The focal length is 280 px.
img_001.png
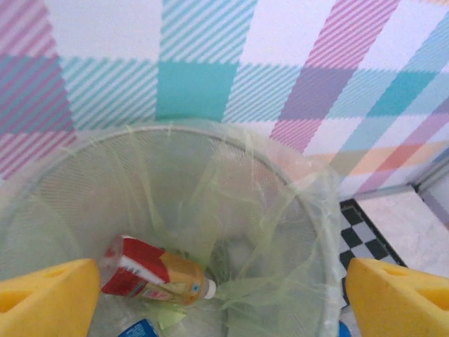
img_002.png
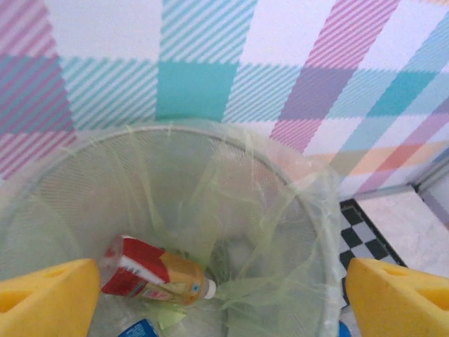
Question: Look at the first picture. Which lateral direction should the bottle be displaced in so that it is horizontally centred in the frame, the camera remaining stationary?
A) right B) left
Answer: A) right

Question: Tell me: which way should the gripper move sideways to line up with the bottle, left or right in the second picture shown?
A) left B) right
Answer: A) left

